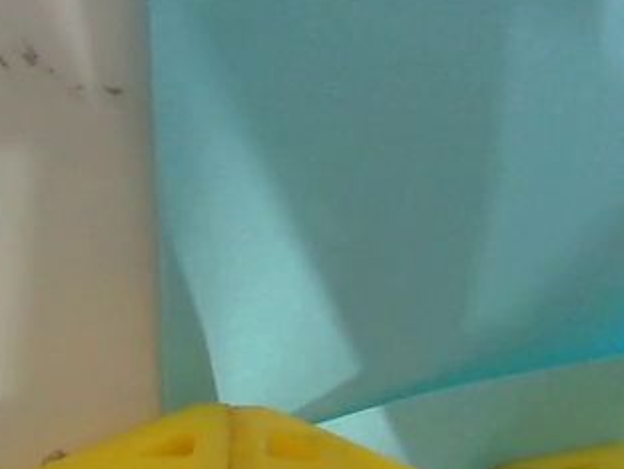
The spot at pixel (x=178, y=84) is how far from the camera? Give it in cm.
~8.1 centimeters
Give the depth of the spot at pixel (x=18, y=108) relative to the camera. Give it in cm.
~7.3 centimeters
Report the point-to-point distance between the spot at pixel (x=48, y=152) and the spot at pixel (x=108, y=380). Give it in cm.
~2.6 centimeters
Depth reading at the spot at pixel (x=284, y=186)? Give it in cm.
~9.1 centimeters
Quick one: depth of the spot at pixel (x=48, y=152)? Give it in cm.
~7.6 centimeters
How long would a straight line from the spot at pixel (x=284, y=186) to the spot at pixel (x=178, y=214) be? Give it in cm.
~1.4 centimeters
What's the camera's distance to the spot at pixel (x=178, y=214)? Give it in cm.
~8.4 centimeters
